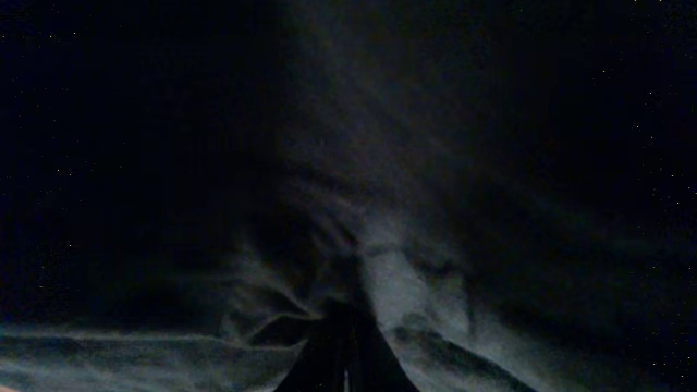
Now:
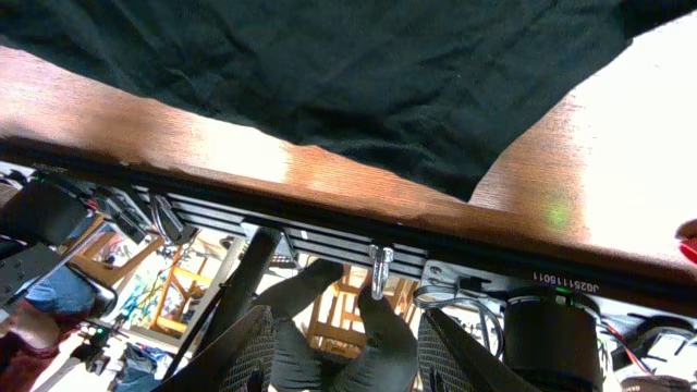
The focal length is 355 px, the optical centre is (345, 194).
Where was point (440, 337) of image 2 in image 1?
on the gripper
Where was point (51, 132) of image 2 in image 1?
out of view
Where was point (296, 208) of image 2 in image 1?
out of view
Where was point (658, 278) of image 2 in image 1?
out of view
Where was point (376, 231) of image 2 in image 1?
out of view
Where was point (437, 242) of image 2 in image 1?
out of view
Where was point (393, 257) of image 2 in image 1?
out of view
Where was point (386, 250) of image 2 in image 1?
out of view
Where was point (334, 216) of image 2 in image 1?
out of view
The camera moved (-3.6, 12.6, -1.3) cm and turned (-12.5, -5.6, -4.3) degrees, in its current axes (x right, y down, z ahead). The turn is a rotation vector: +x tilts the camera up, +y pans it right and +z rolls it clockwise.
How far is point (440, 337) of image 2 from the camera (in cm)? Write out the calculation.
Match in image 1: it moves with the camera, so can't triangulate
Depth by eye: about 7.7 cm
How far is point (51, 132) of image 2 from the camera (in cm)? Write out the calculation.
Match in image 1: out of view, so can't triangulate
Depth by eye: about 36.3 cm
